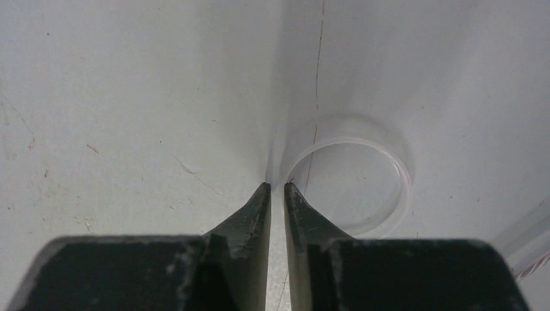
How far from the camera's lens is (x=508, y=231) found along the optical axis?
15.1cm

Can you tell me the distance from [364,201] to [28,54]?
186mm

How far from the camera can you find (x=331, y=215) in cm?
15.6

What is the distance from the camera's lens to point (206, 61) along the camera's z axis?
130 millimetres

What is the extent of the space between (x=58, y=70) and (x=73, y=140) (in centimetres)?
3.7

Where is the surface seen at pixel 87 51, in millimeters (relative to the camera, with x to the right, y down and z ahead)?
(-92, -50, 133)

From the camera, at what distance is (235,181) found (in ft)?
0.50

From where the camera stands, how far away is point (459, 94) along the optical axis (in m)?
0.13

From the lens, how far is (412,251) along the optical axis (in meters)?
0.03

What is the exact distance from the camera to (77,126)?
14.8 cm

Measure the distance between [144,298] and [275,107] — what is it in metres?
0.11

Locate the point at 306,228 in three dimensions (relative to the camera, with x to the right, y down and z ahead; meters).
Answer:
(0.009, 0.022, 0.086)

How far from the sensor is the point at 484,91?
0.411 ft

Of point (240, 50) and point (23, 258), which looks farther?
point (23, 258)

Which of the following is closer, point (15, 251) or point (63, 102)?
point (63, 102)

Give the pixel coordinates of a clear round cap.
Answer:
[350, 184]

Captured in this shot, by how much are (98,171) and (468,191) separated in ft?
0.66

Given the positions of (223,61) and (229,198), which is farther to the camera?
(229,198)
